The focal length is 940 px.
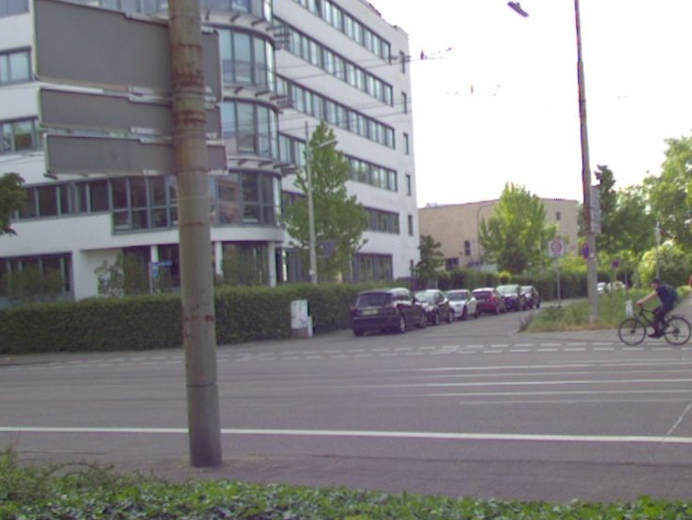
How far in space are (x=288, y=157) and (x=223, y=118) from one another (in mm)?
43309

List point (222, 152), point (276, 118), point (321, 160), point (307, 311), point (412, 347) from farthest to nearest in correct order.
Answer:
point (276, 118) → point (321, 160) → point (307, 311) → point (412, 347) → point (222, 152)

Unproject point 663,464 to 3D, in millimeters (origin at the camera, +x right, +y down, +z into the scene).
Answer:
(3034, 1895, 8793)

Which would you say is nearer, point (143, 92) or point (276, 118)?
point (143, 92)

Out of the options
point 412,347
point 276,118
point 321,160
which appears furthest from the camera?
point 276,118

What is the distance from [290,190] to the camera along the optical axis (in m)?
52.4

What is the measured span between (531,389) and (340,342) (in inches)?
725

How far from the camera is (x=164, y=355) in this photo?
31.5 m

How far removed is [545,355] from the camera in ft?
74.7

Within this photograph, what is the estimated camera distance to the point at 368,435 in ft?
37.6

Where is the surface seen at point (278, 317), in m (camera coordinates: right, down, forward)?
(-2.39, 2.00, 33.74)

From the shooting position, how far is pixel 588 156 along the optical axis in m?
30.4

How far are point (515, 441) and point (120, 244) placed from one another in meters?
34.3

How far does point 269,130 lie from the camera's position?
144ft

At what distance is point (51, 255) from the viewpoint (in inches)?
1724

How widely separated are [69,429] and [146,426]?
47.6 inches

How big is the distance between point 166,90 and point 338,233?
3152cm

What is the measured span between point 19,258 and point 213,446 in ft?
124

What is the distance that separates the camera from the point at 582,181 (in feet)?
99.5

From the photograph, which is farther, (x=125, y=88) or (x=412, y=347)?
(x=412, y=347)

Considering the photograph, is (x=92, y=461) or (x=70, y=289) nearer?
(x=92, y=461)

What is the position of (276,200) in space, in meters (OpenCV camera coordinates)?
(-3.17, -2.62, 43.79)

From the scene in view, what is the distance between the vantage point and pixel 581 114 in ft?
99.7
